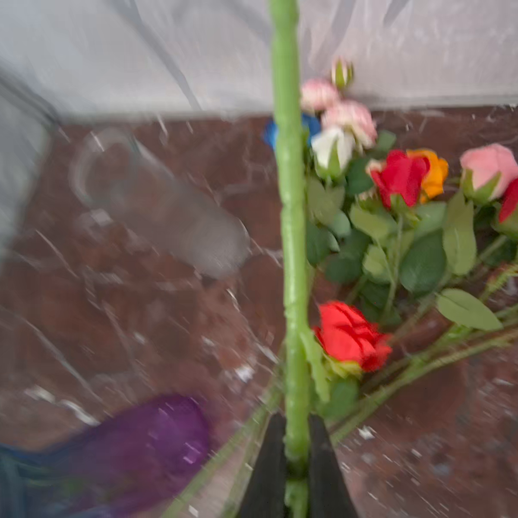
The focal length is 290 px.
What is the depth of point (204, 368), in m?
0.389
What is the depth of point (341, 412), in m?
0.310
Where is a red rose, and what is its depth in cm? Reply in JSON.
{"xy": [351, 339], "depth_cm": 28.7}
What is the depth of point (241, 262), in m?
0.413
